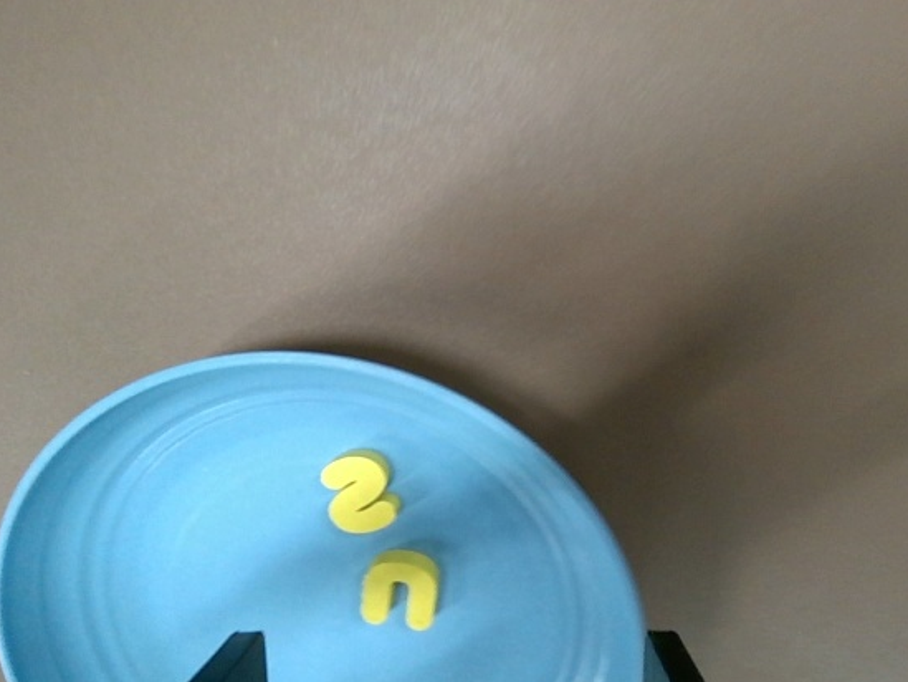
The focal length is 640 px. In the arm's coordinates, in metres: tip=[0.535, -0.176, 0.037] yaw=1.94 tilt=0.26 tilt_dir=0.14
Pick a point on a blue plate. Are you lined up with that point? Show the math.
Blue plate: at (167, 527)
Going straight down, the gripper lands at: (471, 561)
Gap right in the picture ≈ -0.095 m
Gap up in the picture ≈ 0.011 m
Picture right, in the arm's axes = (cos(yaw), sin(yaw)) = (cos(1.94), sin(1.94)) = (-0.361, 0.933)
Picture up, in the arm's axes = (-sin(yaw), cos(yaw)) = (-0.933, -0.361)
Move = gap right × picture right + gap up × picture up = -0.095 × (-0.361, 0.933) + 0.011 × (-0.933, -0.361) = (0.024, -0.093) m
New position = tip + move = (0.535, -0.176) + (0.024, -0.093) = (0.559, -0.269) m
Distance to move = √(0.024² + (-0.093)²) = 0.096 m
Lined up (within 0.02 m)? 0.096 ≥ 0.02, so no
